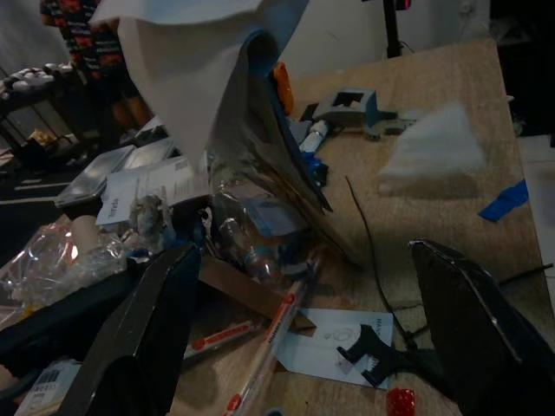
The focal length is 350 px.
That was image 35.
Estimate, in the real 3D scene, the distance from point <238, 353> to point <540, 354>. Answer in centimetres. 24.0
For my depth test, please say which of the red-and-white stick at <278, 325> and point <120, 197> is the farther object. point <120, 197>
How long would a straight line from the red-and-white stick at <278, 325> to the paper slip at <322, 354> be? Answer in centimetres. 3.7
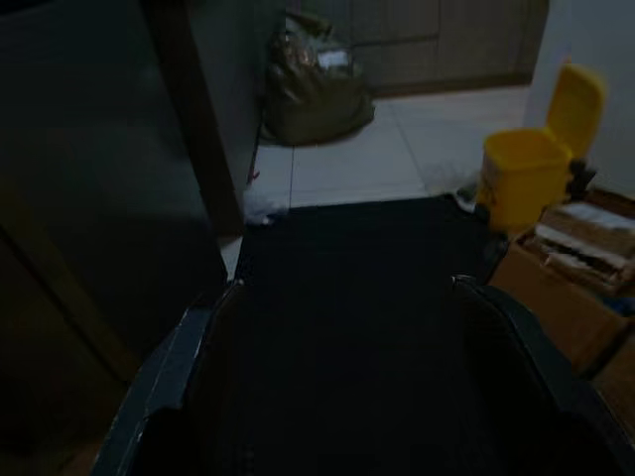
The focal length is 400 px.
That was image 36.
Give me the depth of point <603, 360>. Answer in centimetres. 73.3
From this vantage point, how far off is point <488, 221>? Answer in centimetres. 123.5
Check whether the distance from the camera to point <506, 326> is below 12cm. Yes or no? Yes
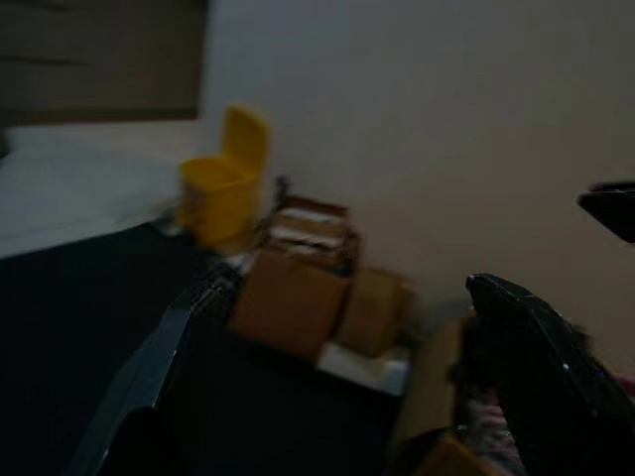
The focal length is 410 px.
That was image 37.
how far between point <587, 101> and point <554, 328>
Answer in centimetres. 94.3
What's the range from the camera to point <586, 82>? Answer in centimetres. 82.3
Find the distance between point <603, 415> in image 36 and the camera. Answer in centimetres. 6.4
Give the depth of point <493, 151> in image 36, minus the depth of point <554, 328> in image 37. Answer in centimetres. 110.2
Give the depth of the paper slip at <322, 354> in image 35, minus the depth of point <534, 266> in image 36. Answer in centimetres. -54.3
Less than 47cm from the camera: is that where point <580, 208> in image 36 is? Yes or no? No
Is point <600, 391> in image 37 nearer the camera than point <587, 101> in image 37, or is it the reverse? point <600, 391> in image 37
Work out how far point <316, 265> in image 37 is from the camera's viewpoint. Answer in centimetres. 100.2
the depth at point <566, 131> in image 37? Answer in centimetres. 85.1
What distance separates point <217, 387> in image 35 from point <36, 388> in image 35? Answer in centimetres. 15.4
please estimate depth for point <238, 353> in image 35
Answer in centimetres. 27.1
